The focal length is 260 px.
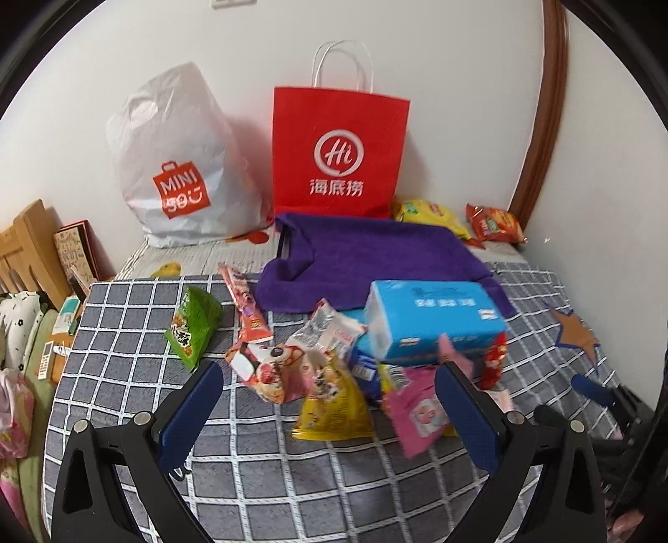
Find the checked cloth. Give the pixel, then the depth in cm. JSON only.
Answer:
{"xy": [272, 480], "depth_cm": 16.0}

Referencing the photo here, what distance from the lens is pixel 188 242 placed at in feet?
1.36

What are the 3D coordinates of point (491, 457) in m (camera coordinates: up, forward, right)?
(-0.051, 0.053, 0.049)

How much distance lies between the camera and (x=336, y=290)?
0.30m

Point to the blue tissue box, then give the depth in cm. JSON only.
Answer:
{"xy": [434, 318], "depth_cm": 24.6}

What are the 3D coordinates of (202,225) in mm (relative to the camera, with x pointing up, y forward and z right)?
(113, 398, -220)

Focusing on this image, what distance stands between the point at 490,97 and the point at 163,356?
0.81m

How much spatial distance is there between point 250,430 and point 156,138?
39.8 cm

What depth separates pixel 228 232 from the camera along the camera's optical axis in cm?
42.8

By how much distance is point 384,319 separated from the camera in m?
0.24

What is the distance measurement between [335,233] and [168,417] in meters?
0.43

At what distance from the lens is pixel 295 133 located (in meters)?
0.36

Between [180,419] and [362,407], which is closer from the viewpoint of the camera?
[180,419]

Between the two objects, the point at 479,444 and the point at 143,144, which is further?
the point at 143,144

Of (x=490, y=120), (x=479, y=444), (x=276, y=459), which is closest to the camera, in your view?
(x=479, y=444)

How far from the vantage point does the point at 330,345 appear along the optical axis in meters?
0.26

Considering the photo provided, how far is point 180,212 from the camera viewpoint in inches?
14.51

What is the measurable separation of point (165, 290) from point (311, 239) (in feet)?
0.84

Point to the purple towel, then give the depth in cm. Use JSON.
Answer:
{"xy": [368, 255], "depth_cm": 42.2}

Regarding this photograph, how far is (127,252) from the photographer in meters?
0.56
